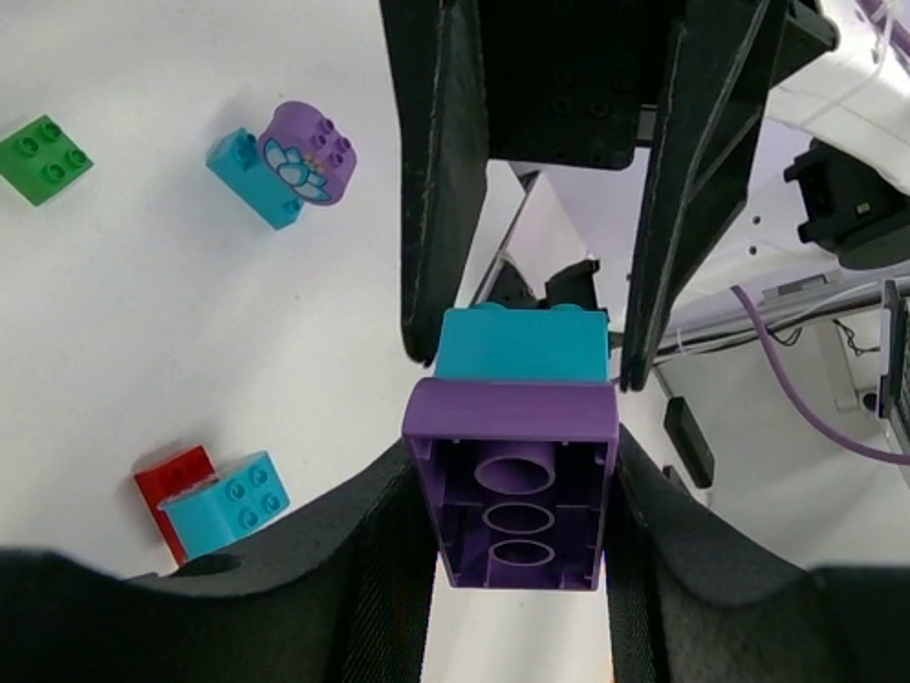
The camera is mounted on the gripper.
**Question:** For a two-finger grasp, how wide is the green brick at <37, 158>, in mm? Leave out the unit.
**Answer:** 36

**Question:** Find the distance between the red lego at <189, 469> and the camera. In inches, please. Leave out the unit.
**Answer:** 15.2

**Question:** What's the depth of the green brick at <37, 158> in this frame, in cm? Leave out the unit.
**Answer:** 35.5

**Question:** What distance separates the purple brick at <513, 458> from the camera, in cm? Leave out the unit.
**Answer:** 12.4

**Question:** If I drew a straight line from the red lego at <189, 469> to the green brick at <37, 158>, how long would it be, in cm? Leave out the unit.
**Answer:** 17.5

